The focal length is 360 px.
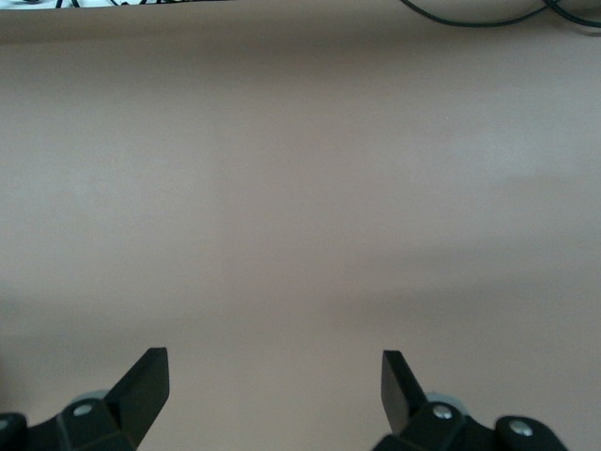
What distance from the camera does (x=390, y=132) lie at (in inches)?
21.22

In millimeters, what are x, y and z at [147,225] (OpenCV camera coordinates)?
(-227, -3, 530)

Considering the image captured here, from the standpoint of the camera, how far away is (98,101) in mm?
517

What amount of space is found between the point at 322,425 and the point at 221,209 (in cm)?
36.5

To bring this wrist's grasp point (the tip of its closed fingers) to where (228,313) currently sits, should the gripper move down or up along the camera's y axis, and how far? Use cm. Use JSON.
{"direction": "down", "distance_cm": 6.9}

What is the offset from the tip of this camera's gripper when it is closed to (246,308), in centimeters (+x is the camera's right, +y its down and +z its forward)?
(-7.3, 6.2, 38.0)

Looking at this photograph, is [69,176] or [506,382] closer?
[69,176]

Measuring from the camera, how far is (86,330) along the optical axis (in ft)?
1.75

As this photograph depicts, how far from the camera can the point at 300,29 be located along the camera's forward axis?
1.722ft

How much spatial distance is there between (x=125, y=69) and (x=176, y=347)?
1.349ft

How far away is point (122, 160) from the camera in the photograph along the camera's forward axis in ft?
1.72

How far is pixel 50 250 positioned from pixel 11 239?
0.185 ft

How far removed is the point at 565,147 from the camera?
0.55 meters

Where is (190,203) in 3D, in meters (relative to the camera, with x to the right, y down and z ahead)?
(-0.165, -0.034, 0.531)

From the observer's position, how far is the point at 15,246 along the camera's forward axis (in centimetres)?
52.3

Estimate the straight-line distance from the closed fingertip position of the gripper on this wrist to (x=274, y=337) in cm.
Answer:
40.0

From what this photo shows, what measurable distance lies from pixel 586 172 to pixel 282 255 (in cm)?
48.6

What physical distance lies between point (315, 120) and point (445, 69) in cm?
20.9

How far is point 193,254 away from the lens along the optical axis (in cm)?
53.6

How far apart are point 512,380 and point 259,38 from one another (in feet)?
2.13

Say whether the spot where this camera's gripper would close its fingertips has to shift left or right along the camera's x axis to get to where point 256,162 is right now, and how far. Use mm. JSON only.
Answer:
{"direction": "left", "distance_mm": 56}

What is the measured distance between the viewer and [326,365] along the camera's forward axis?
55.4cm

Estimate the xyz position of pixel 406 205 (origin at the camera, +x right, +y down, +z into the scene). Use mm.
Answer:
(155, -33, 546)

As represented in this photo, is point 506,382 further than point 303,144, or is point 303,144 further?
point 506,382
